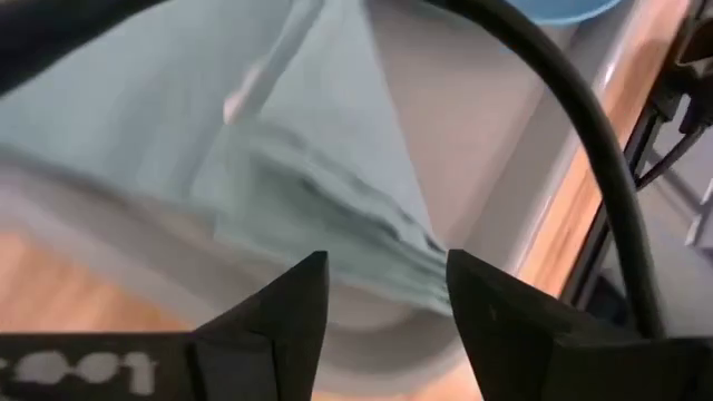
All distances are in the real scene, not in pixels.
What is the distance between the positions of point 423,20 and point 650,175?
177mm

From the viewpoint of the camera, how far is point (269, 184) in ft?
0.47

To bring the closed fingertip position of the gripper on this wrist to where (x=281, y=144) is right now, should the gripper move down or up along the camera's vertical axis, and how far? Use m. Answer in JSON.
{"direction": "up", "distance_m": 0.043}

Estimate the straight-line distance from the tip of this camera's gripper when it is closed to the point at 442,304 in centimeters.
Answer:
6.0

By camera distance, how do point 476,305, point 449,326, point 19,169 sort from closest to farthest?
1. point 476,305
2. point 19,169
3. point 449,326

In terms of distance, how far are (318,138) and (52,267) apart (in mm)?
104

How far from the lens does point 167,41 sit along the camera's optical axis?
0.13 m

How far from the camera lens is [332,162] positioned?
14.8 centimetres

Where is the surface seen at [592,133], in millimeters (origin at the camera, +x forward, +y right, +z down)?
(79, 52, -16)

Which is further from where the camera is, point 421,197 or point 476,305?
point 421,197

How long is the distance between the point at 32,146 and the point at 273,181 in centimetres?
7.9

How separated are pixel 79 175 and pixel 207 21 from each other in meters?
0.07

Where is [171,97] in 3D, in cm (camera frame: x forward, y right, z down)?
(13.4, -7.0, -4.0)

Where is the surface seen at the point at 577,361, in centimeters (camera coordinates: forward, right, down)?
(5.4, 3.3, 2.4)

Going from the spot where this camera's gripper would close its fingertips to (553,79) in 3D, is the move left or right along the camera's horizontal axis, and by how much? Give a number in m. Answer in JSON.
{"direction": "right", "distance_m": 0.032}

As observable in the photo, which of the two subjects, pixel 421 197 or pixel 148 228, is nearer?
pixel 148 228

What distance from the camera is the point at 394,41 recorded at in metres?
0.17

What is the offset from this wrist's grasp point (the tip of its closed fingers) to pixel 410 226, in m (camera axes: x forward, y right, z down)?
(0.044, 0.012, -0.009)

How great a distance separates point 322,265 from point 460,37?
15.2 cm

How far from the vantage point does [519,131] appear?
0.20m

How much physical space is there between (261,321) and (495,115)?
17.3 centimetres

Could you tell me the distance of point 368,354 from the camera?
159 mm

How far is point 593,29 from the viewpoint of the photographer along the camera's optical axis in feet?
0.67

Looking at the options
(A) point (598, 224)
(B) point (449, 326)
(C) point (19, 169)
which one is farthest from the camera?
(A) point (598, 224)

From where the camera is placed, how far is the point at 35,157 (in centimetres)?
11.8

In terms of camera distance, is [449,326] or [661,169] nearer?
[449,326]

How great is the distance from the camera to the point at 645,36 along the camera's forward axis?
0.769 ft
